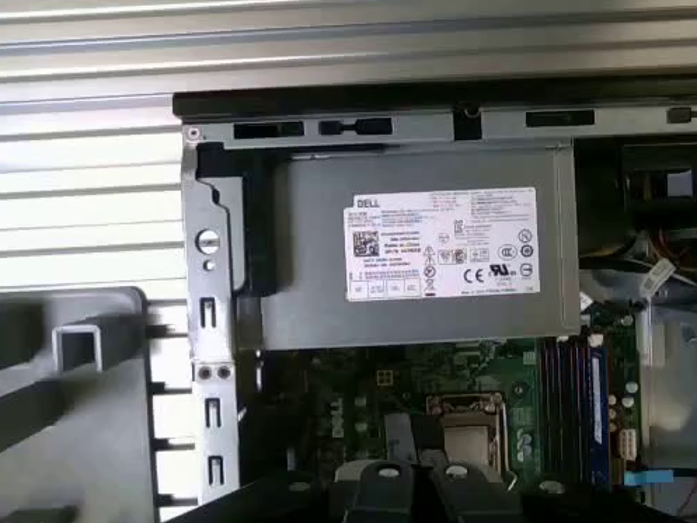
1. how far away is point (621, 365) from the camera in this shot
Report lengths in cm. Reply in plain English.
36 cm.
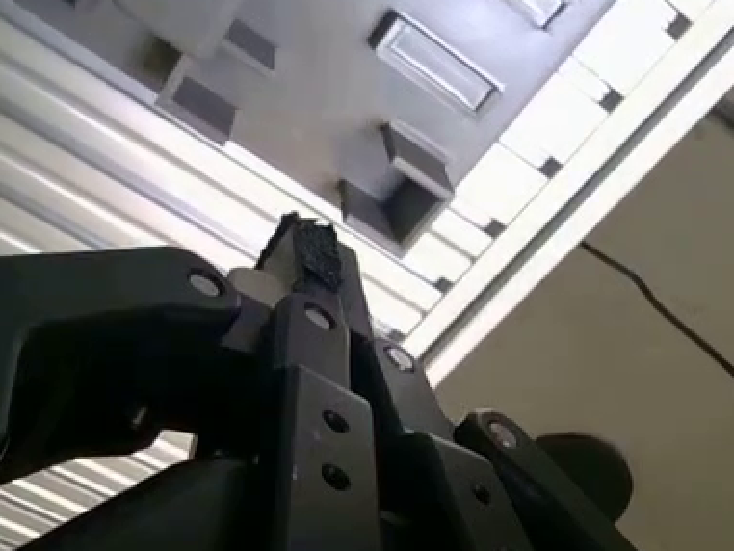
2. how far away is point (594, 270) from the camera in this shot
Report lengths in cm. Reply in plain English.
136 cm.
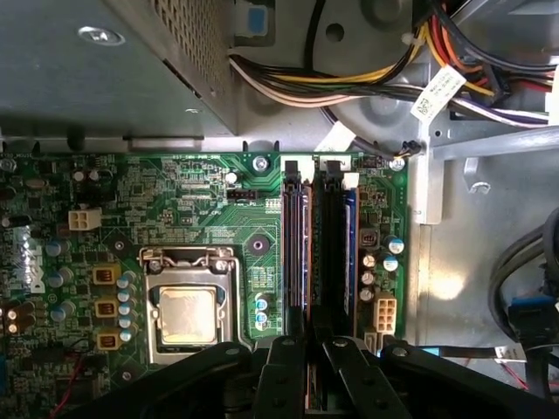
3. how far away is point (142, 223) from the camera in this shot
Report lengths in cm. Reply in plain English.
18 cm.
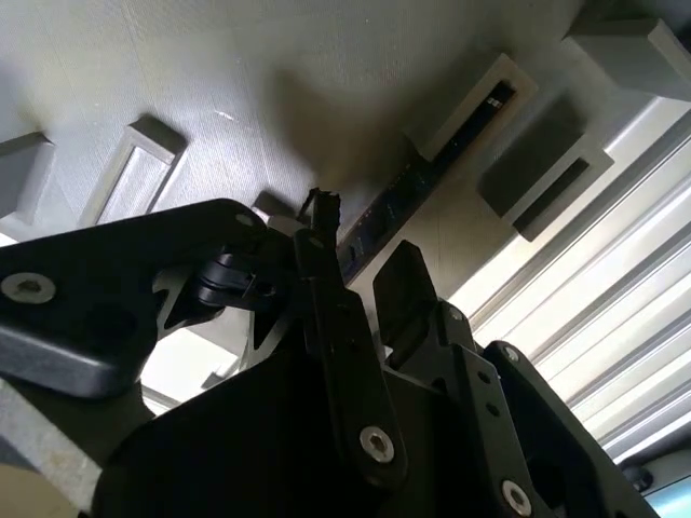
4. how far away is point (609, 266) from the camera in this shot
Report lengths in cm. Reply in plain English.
18 cm.
